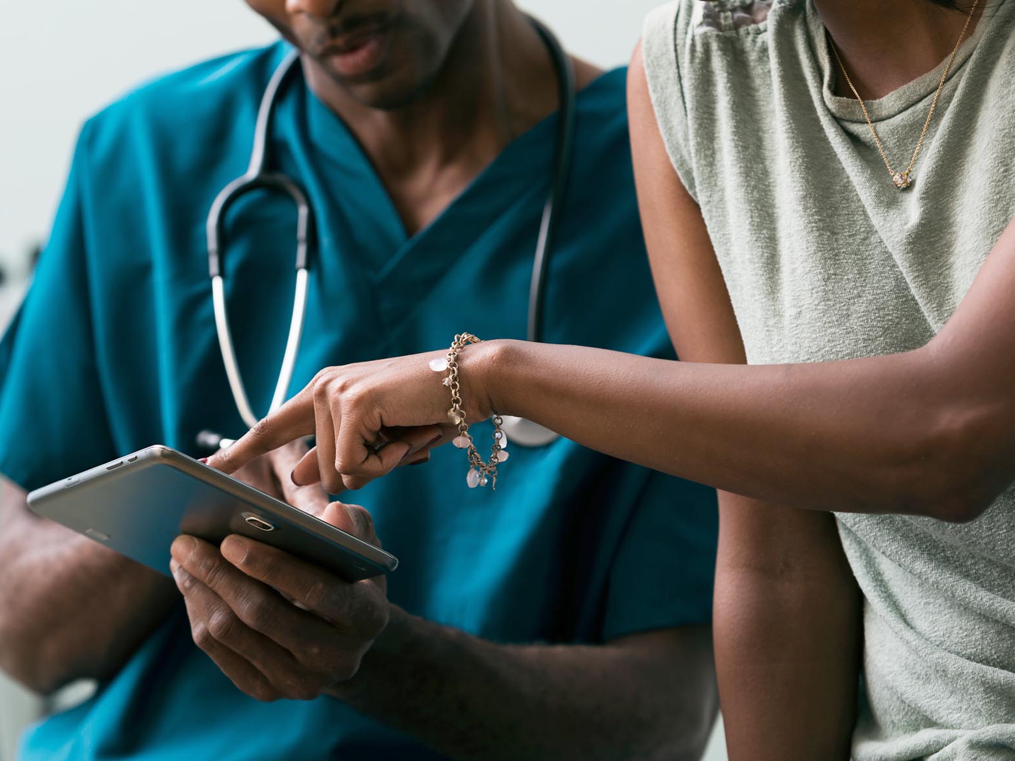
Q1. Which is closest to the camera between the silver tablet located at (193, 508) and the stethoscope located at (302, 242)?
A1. Looks like the silver tablet.

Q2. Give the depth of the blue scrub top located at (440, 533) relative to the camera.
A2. Estimated at 125.3cm.

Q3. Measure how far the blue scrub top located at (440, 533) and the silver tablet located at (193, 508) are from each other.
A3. Straight line: 28.7cm.

